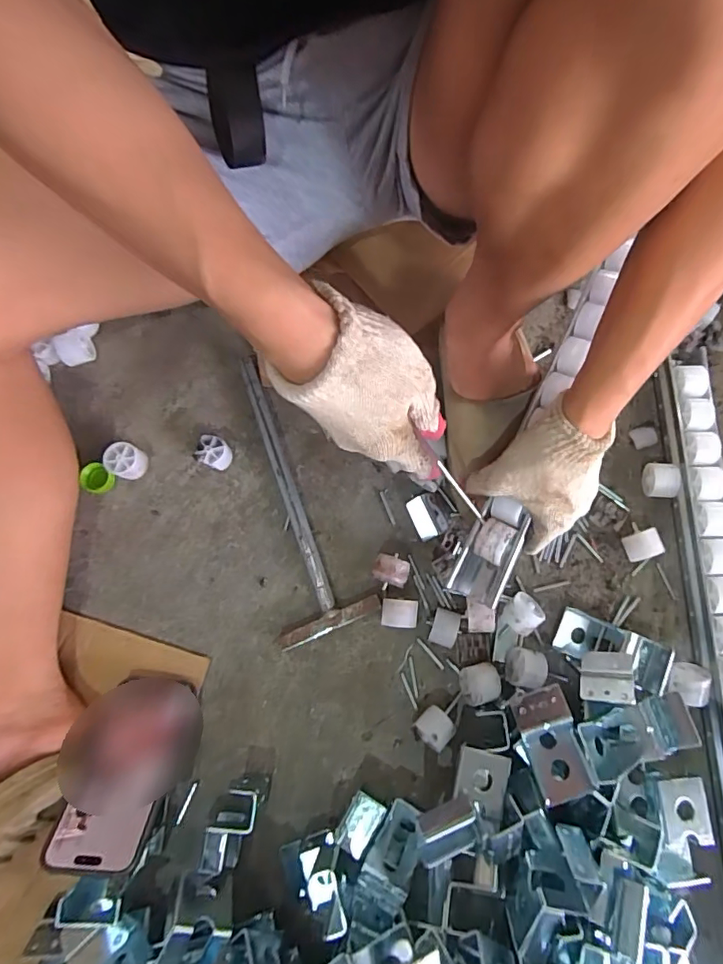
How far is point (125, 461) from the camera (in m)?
0.522
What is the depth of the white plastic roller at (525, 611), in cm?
49.6
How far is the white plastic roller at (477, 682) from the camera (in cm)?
48.1
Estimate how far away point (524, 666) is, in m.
0.468
